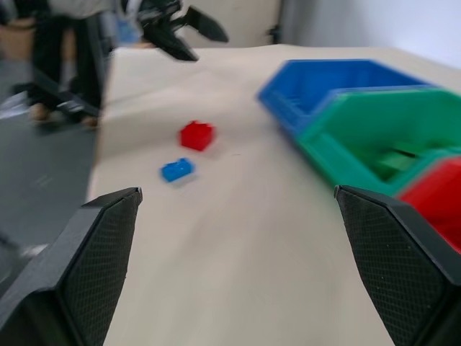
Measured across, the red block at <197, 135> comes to 37 mm.
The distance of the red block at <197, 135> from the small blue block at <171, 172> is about 64 mm.
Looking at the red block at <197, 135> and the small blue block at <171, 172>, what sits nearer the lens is the small blue block.
